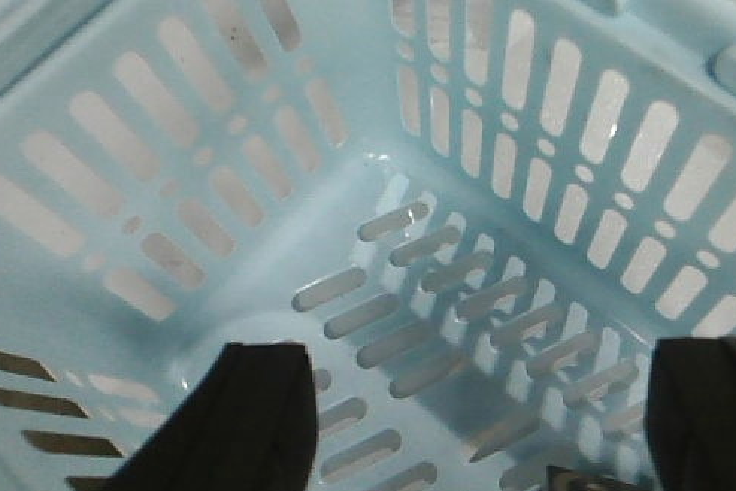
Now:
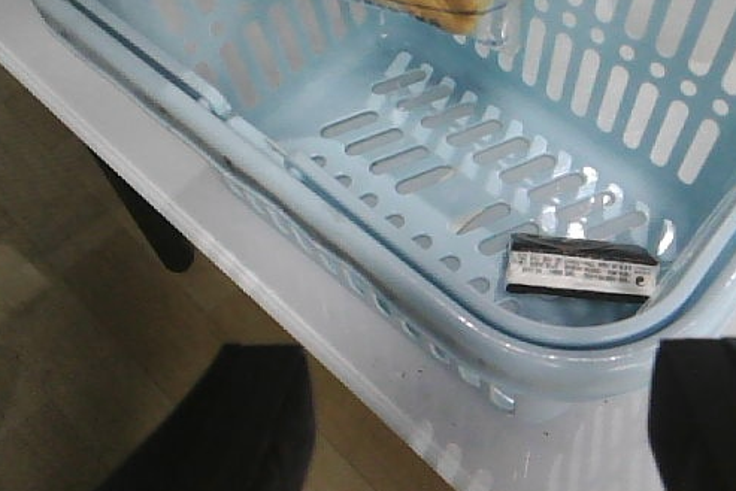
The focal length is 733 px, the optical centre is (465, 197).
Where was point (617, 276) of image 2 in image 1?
out of view
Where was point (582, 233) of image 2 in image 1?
[636, 462]
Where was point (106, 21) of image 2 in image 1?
out of view
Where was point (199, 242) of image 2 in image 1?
hidden
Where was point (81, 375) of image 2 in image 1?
hidden
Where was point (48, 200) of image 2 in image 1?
hidden
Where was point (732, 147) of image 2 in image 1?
out of view
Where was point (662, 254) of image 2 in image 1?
out of view
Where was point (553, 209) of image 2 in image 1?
[596, 420]
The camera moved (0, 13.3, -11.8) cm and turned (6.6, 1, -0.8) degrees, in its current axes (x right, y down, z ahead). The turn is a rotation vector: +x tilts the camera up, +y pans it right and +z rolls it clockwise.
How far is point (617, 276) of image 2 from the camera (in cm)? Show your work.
Same point in image 1: out of view, so can't triangulate
Depth by eye: about 36.3 cm
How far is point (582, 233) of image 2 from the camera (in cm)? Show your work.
Same point in image 1: (636, 462)
Lens distortion: small
Without the rotation = (636, 462) rotated by (-6.6, -1, 0.8) degrees = (626, 563)
Disparity in y = 563 - 233 = 330 px
Pixels from centre = 563 - 197 = 366 px
Depth = (focal length * move down - pixels from centre * move ahead) / disparity = (733 * 13.3 - 366 * (-11.8)) / 330 = (9748.9 - (-4318.8)) / 330 = 14067.7 / 330 = 42.6 cm
